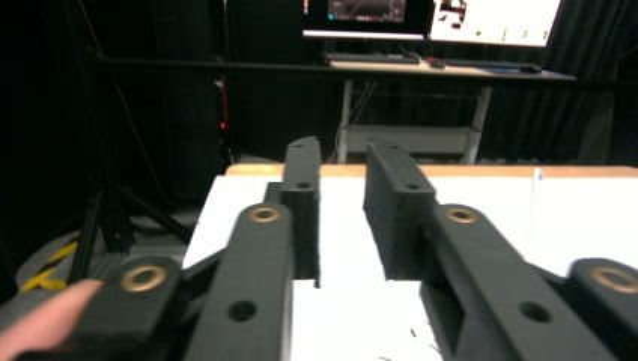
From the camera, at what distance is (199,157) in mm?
1535

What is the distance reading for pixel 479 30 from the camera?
159.8 centimetres

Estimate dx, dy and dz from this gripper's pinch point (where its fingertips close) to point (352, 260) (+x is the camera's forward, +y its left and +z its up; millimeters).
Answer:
(207, -23, -76)

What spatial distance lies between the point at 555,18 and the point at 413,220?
2053 mm

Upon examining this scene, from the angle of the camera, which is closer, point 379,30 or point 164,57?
point 164,57

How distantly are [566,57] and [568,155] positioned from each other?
2.430 ft

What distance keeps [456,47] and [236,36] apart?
3.958 ft

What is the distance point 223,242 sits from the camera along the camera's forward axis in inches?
13.50

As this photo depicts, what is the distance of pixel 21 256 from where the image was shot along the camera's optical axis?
46.55 inches

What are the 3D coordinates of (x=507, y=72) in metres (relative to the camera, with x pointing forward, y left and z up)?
(1.342, -0.780, 0.446)

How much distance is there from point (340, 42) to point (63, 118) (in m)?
1.279

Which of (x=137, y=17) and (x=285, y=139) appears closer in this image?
(x=137, y=17)

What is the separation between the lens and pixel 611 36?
2013mm

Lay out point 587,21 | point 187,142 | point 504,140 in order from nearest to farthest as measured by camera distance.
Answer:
point 187,142 < point 587,21 < point 504,140

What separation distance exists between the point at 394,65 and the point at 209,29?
82.6cm

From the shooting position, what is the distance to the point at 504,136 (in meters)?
2.421

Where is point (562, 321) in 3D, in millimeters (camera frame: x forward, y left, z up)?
(49, -36, -21)

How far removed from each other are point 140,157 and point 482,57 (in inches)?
71.12

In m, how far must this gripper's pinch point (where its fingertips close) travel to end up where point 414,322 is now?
0.141

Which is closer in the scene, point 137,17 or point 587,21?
point 137,17

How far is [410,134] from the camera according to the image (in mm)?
1885

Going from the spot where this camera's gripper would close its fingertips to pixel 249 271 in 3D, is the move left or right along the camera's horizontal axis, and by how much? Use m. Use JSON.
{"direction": "left", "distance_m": 0.022}

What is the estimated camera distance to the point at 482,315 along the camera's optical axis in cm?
5.3

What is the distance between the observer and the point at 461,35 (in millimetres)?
1608

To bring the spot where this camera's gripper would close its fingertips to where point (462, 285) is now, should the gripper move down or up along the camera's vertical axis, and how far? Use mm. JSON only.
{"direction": "down", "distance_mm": 18}

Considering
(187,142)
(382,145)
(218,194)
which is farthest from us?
(187,142)

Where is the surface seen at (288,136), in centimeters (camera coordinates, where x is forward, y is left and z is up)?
(199.6, 18.9, 27.2)
